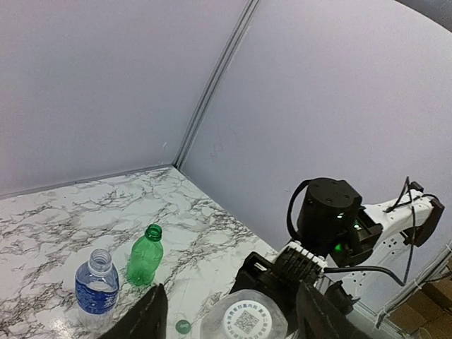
(1) The blue-label bottle at column 97, row 287 gets reached by a sideways scan starting at the image centre if the scan goes which way, right or left?
Solution: Left
(2) Suppose a sound pulse were emitted from the camera. Which would it hit sooner, the blue-label bottle at column 97, row 287 or the green bottle at column 145, row 256?
Solution: The blue-label bottle
(3) Would the centre of the photo get closer to the blue-label bottle at column 97, row 287 if the blue-label bottle at column 97, row 287 were nudged slightly leftward?
Solution: No
